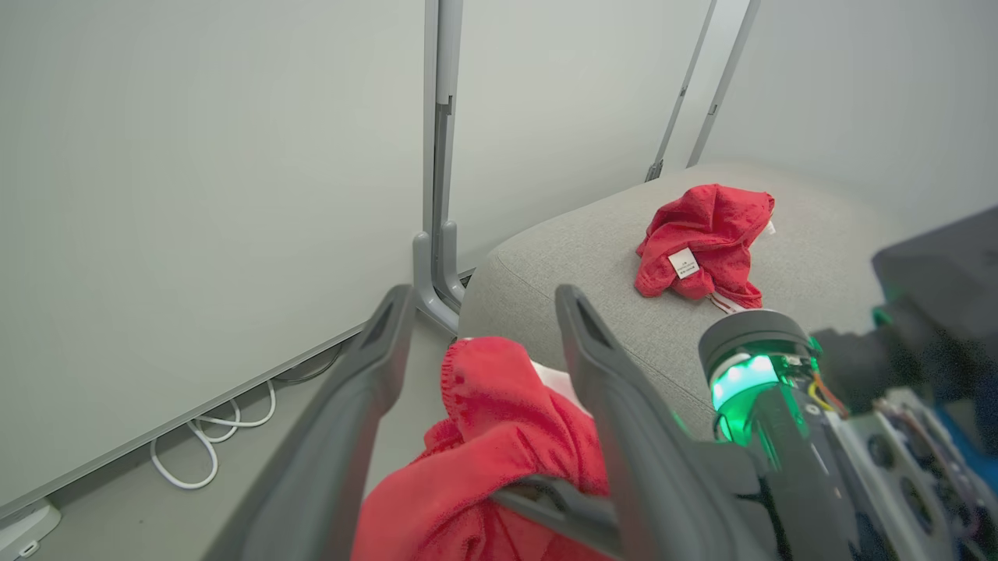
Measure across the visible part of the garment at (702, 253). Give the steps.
Real span ~ 13.3 cm
Opposite edges: (698, 299), (710, 185)
Span in pixels = sqrt((710 - 698)**2 + (299 - 185)**2) = 115 px
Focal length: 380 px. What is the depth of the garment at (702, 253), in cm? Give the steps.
Depth = focal length * real span / span in pixels = 380 * 13.3 / 115 = 43.9 cm
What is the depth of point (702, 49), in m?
1.270
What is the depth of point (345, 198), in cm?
61.5
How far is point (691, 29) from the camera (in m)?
1.205
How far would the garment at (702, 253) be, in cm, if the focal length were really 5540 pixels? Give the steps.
Depth = focal length * real span / span in pixels = 5540 * 13.3 / 115 = 640.7 cm
